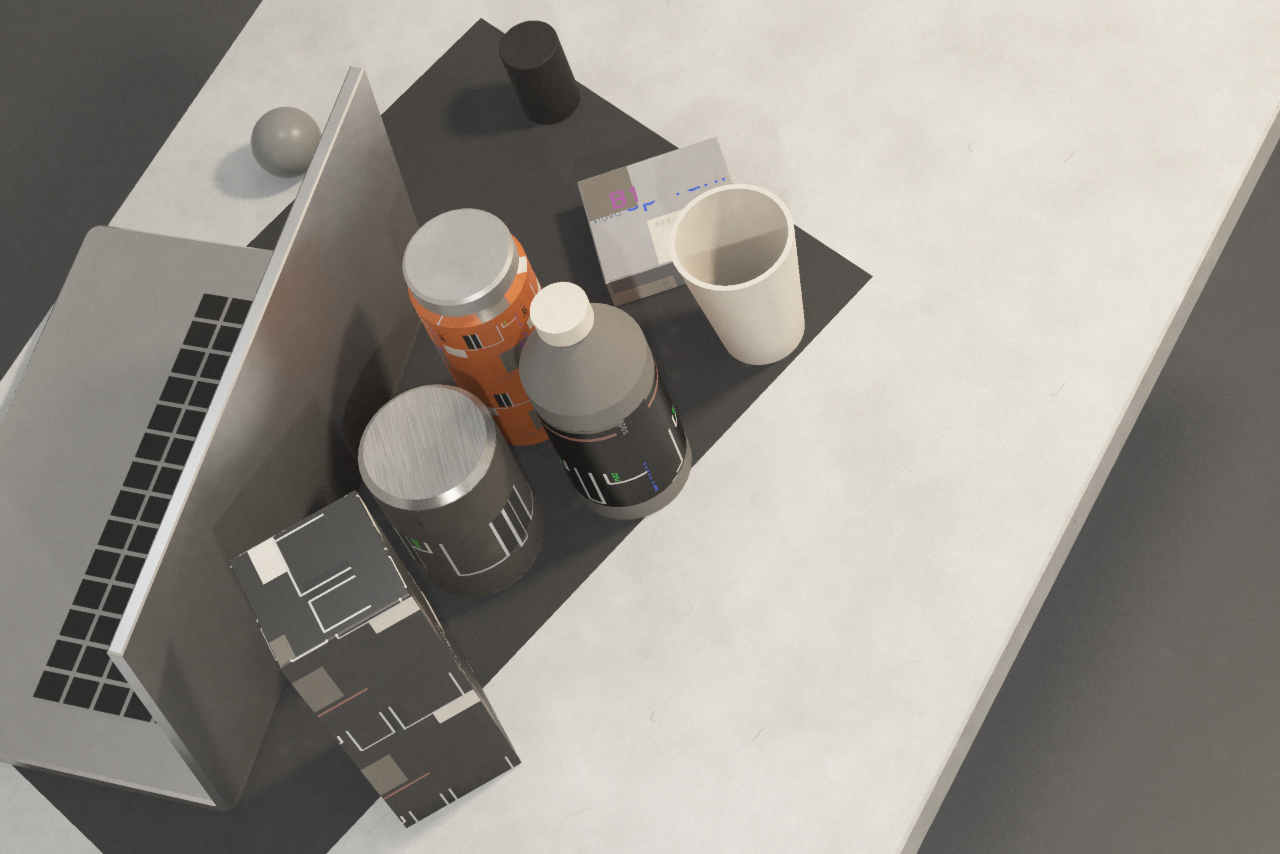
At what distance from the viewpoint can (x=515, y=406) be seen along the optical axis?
4.880 ft

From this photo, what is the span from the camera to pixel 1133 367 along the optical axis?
1.472m

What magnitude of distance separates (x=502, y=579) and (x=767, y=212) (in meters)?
0.243

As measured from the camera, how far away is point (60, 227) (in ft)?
8.208

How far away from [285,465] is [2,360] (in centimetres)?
109.4

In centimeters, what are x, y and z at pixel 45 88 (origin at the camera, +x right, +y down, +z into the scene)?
(-56.0, -31.9, 258.9)

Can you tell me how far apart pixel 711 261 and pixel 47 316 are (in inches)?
16.58

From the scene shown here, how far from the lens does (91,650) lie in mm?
1512

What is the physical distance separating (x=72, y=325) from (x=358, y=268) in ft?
0.817

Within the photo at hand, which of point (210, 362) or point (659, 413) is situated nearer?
point (659, 413)

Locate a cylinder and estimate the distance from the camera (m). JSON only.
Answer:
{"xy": [539, 72], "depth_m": 1.595}

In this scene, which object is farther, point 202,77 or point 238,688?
point 202,77

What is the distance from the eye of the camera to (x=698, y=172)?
156.5 centimetres

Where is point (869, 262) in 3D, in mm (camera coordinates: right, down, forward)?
(129, -92, 1541)

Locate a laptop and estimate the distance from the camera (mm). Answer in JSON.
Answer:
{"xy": [235, 489], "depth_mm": 1360}

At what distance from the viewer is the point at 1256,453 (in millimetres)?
2129

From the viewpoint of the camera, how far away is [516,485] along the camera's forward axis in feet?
4.740

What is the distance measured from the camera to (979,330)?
4.935 feet

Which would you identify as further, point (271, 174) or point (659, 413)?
point (271, 174)
